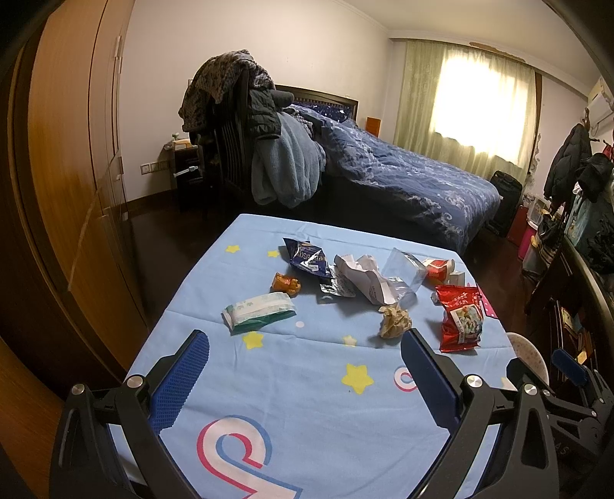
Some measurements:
(1) What's the depth to the point at <206, 372> in meters? Tell me briefly.
Solution: About 0.220 m.
(2) What's the depth to the point at <400, 87> in meters? Tell me briefly.
Solution: About 2.838 m.
(3) What's the depth to the point at <393, 142> in meters? Tell me briefly.
Solution: About 3.301 m.
(4) What's the depth to the point at <212, 90> in meters? Tell me briefly.
Solution: About 0.680 m.
(5) What's the depth to the point at <311, 69> in meters? Tell me briefly.
Solution: About 2.177 m.
